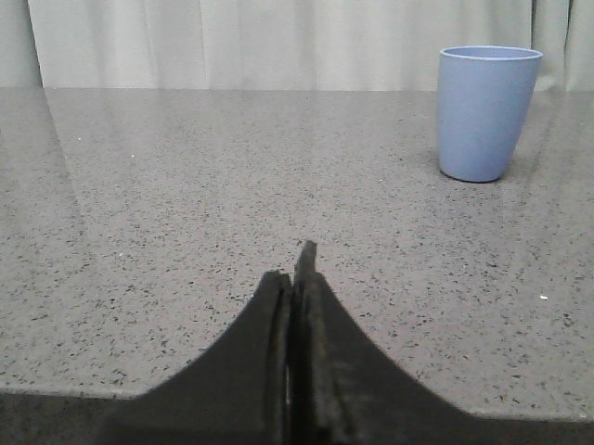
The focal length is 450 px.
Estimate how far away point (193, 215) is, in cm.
34.7
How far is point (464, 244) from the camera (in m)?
0.30
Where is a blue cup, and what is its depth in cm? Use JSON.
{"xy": [485, 83], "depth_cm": 35.1}
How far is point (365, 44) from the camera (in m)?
0.74
